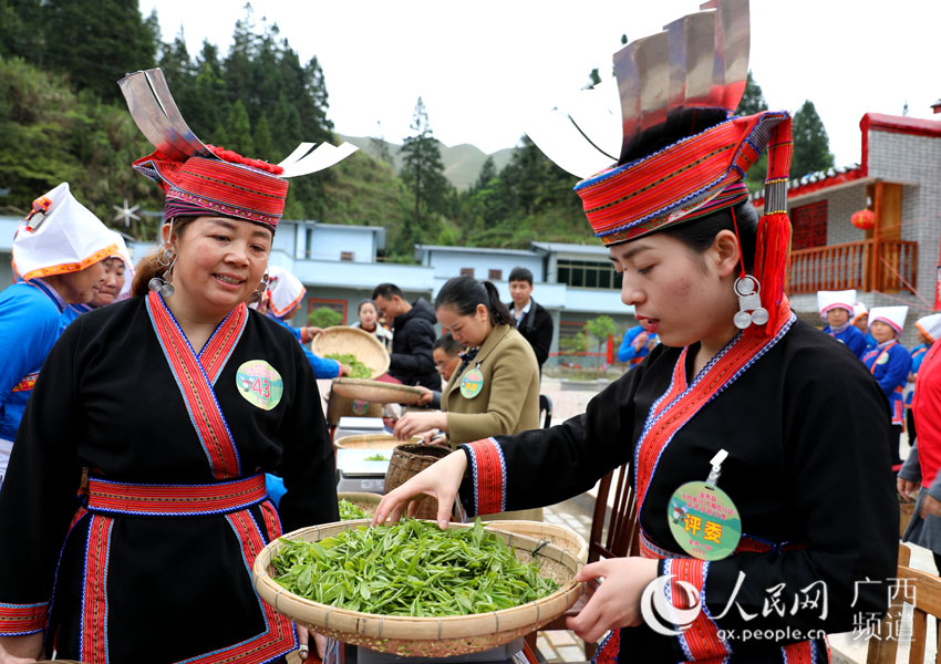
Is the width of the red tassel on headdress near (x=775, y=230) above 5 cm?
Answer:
no
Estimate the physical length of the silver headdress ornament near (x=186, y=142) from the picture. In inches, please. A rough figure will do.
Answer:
Best guess, 14 in.
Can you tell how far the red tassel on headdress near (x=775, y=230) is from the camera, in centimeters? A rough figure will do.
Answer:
About 101 cm from the camera.
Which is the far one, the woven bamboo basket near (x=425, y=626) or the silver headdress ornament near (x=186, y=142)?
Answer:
The silver headdress ornament is further away.
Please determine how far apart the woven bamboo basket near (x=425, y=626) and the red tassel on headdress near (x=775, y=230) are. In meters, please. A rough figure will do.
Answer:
~0.61 m
